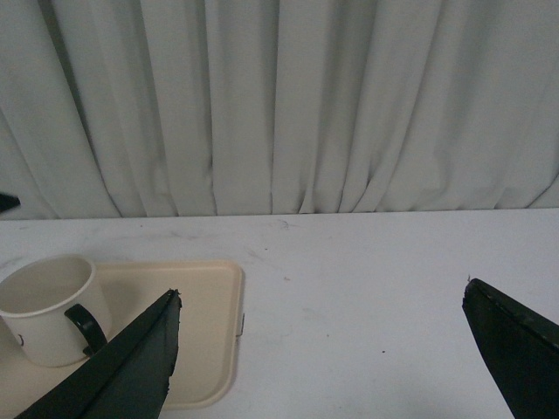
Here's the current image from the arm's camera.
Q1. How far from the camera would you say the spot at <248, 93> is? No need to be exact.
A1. 19 inches

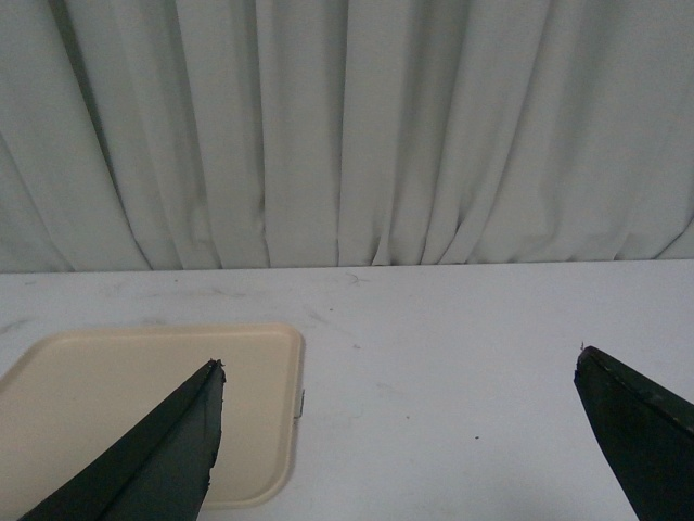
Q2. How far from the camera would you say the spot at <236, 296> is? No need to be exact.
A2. 23 inches

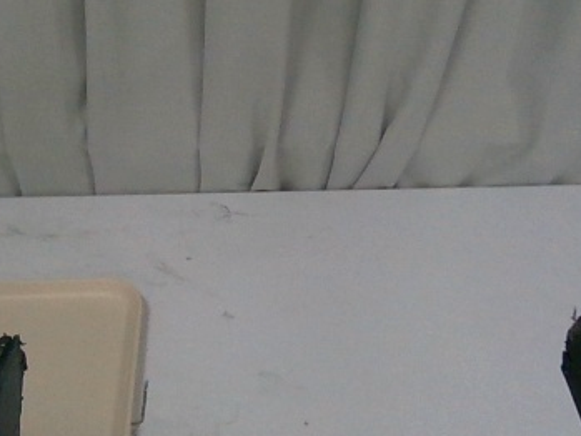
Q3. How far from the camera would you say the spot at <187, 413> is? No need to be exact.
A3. 16 inches

